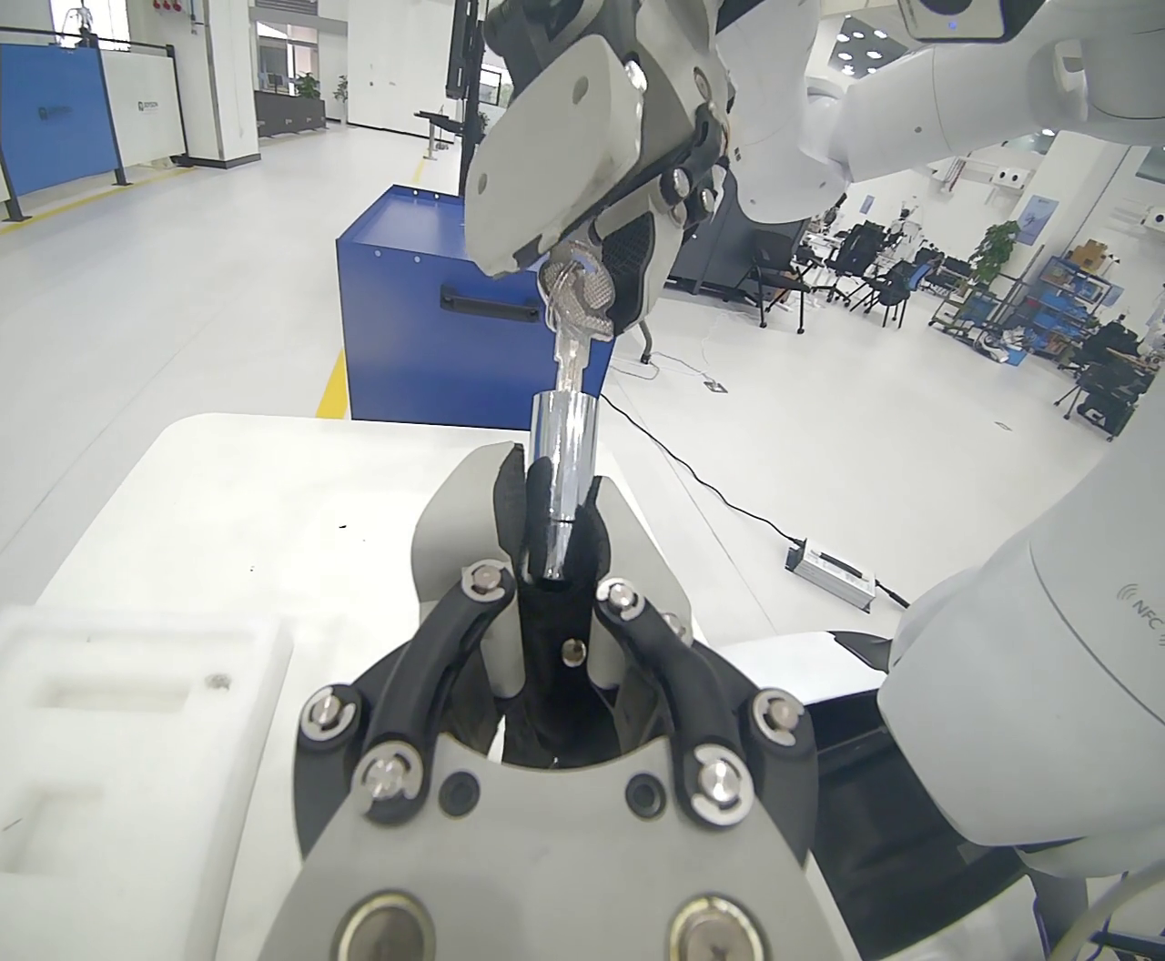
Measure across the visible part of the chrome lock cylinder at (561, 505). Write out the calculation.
Physical size ~ 5.2 cm
Opposite edges: (560, 579), (565, 392)
Size in the image = sqrt((565 - 560)**2 + (579 - 392)**2) = 187 px
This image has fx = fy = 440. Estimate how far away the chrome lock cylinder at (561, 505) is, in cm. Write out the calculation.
Distance from the camera = focal length * physical size / size in the image = 440 * 5.2 / 187 = 12.2 cm
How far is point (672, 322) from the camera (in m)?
3.45
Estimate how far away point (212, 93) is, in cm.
392.6
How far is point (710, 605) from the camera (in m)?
1.32
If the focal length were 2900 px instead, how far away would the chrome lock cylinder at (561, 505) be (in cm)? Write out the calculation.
Distance from the camera = focal length * physical size / size in the image = 2900 * 5.2 / 187 = 80.6 cm
